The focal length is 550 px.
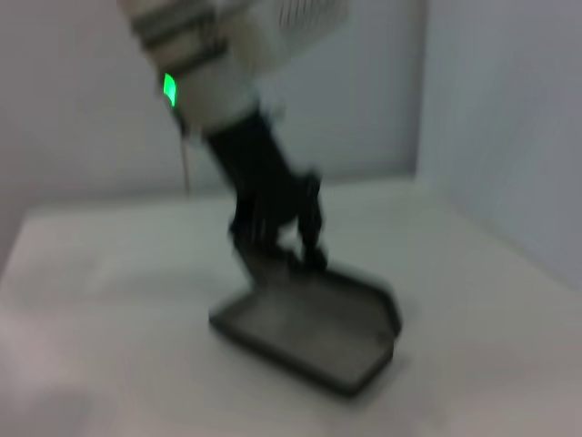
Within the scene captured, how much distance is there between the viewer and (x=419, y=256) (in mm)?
626

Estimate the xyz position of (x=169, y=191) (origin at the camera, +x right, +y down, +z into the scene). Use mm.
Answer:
(-180, -40, 776)

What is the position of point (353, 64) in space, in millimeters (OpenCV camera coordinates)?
(78, -218, 773)

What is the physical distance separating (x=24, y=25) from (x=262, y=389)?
51.2 centimetres

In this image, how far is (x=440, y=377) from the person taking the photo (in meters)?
0.47

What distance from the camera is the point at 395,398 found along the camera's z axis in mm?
444

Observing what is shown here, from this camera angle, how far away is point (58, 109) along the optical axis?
0.70 m

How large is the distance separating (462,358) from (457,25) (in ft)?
1.40

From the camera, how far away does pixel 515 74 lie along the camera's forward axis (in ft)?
2.01

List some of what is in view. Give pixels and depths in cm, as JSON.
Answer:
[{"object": "case", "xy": [309, 338], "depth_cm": 49.2}]

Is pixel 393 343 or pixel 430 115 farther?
pixel 430 115

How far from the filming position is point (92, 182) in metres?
0.76

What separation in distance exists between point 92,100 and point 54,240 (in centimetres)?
19.2

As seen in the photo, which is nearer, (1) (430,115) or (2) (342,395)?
(2) (342,395)

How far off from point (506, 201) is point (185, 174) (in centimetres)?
43.1

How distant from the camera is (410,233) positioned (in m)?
0.67

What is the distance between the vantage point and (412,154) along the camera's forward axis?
86.3 centimetres

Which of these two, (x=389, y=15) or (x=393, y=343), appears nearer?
(x=393, y=343)
